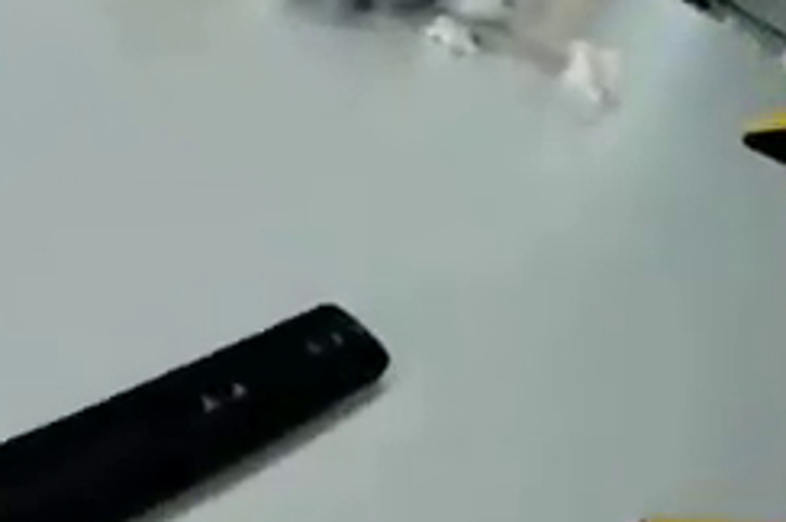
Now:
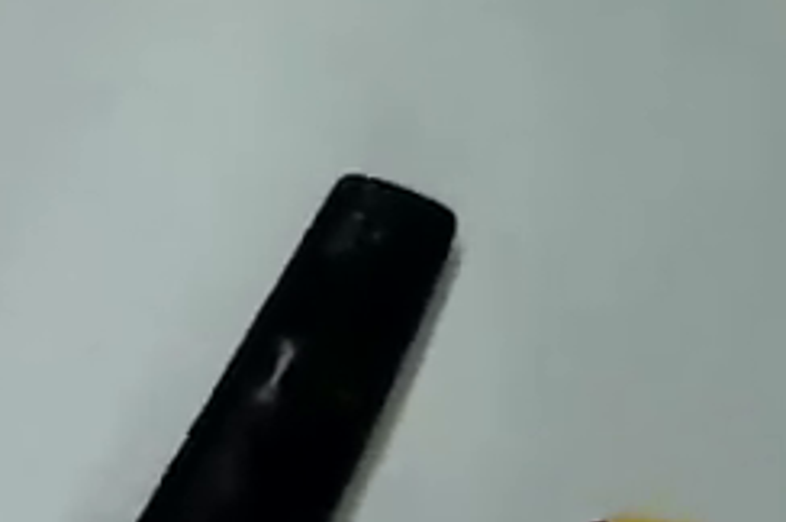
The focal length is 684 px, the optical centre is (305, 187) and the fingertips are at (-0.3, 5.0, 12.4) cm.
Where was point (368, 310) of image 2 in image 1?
[295, 384]
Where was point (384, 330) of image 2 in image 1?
[292, 403]
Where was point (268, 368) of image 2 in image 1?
[224, 392]
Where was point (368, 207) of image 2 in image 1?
[340, 332]
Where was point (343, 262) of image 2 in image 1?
[312, 359]
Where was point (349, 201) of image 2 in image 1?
[325, 322]
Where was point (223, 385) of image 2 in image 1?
[163, 381]
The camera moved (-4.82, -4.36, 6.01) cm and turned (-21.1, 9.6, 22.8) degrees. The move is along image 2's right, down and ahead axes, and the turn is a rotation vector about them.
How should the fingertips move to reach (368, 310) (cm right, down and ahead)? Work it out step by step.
Match in image 1: (295, 384)
Lens distortion: small
With the camera's turn undone = (295, 384) rotated by (21.1, -9.6, -22.8) degrees = (210, 145)
Shift in y = 145 - 310 = -165 px
Pixels from centre = 145 - 187 = -42 px
Depth = (focal length · move down - pixels from centre · move ahead) / shift = (684 · (-4.36) - (-42) · 6.01) / (-165) = (-2982.24 - (-252.42)) / (-165) = -2729.82 / (-165) = 16.5 cm
Right of the camera = (x - centre x) · depth / focal length = (368 - 305) · 16.5 / 684 = 1.5 cm
Down from the camera = (y - centre y) · depth / focal length = (310 - 187) · 16.5 / 684 = 3.0 cm
Offset = (right, down, depth) - fingertips = (1.5, 3.0, 16.5) - (-0.3, 5.0, 12.4) = (1.8, -2.0, 4.1) cm
Between the fingers? no
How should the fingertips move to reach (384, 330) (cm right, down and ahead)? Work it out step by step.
Match in image 1: (292, 403)
Lens distortion: small
With the camera's turn undone = (292, 403) rotated by (21.1, -9.6, -22.8) degrees = (214, 162)
Shift in x = 214 - 384 = -170 px
Pixels from centre = 214 - 305 = -91 px
Depth = (focal length · move right - pixels from centre · move ahead) / shift = (684 · (-4.82) - (-91) · 6.01) / (-170) = (-3296.88 - (-546.91)) / (-170) = -2749.97 / (-170) = 16.2 cm
Right of the camera = (x - centre x) · depth / focal length = (384 - 305) · 16.2 / 684 = 1.9 cm
Down from the camera = (y - centre y) · depth / focal length = (330 - 187) · 16.2 / 684 = 3.4 cm
Offset = (right, down, depth) - fingertips = (1.9, 3.4, 16.2) - (-0.3, 5.0, 12.4) = (2.2, -1.6, 3.8) cm
Between the fingers? no
